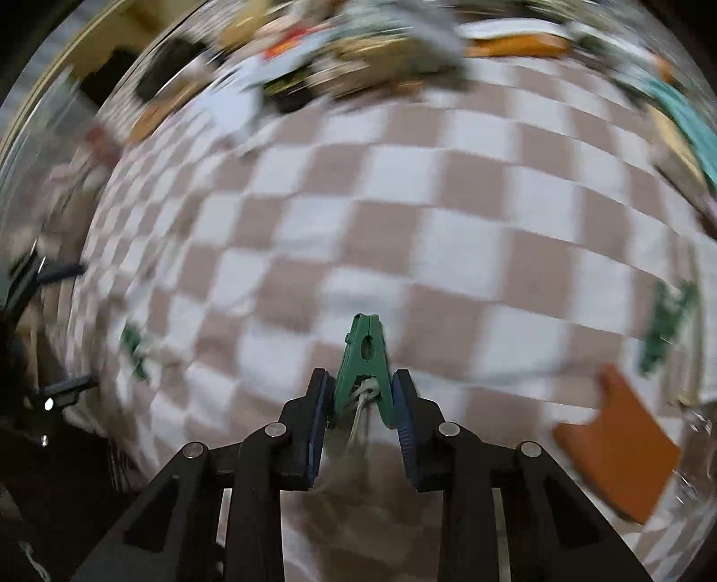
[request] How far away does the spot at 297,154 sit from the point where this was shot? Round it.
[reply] 6 in.
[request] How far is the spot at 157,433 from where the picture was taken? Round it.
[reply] 6 in.
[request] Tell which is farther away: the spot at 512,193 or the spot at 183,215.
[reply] The spot at 183,215.
